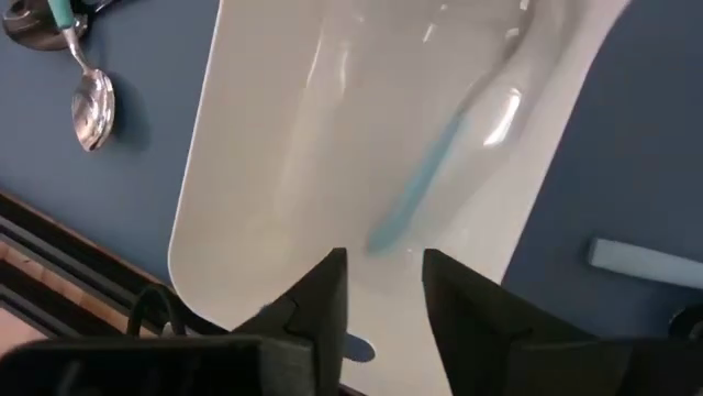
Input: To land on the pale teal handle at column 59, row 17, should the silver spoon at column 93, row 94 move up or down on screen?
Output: up
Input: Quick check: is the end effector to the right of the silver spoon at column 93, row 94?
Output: yes
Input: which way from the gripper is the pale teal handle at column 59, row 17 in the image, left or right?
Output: left
